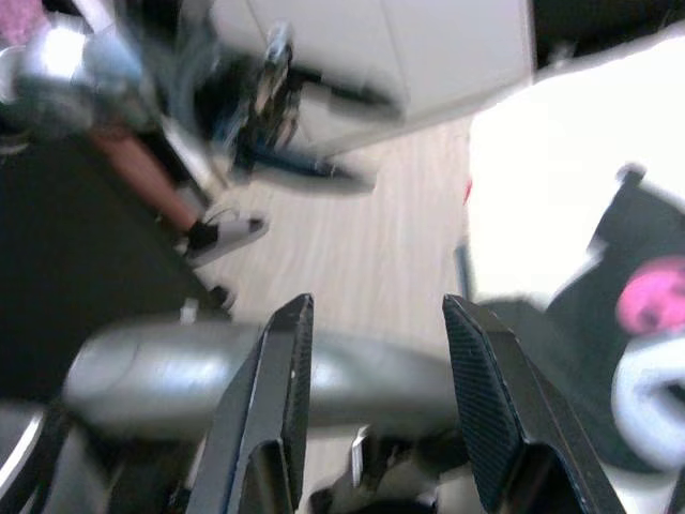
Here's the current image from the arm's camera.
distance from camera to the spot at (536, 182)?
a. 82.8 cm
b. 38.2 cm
b

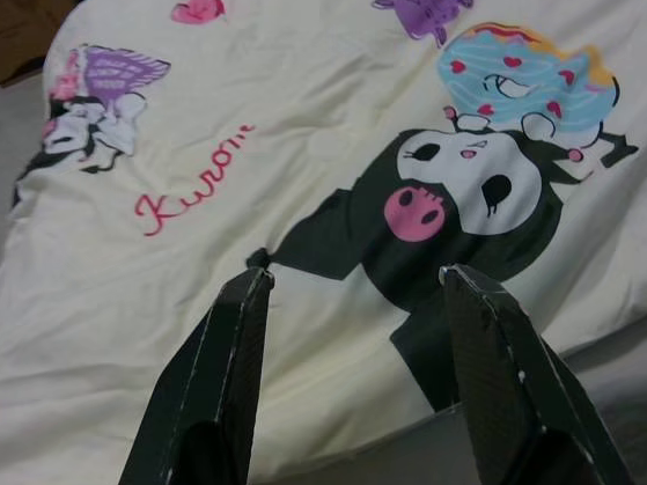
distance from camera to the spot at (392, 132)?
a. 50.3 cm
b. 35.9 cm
b

